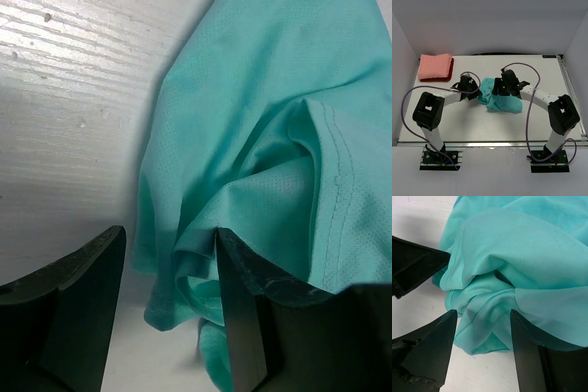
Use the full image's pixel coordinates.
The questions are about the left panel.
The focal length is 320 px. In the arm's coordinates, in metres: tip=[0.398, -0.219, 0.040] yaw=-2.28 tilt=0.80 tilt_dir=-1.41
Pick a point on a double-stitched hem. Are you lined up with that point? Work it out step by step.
Double-stitched hem: at (342, 163)
Where the gripper would land if lowered straight down: (165, 232)
Error right in the image ≈ 0.076 m
Error up in the image ≈ 0.031 m
Image right, in the arm's axes = (cos(yaw), sin(yaw)) = (cos(-2.28), sin(-2.28)) = (-0.651, -0.759)
Image up, in the arm's axes = (-sin(yaw), cos(yaw)) = (0.759, -0.651)
Move = error right × image right + error up × image up = 0.076 × (-0.651, -0.759) + 0.031 × (0.759, -0.651) = (-0.026, -0.078) m
New position = tip + move = (0.398, -0.219) + (-0.026, -0.078) = (0.372, -0.297) m
Distance to move = √((-0.026)² + (-0.078)²) = 0.082 m
Lined up (within 0.02 m)? 0.082 ≥ 0.02, so no
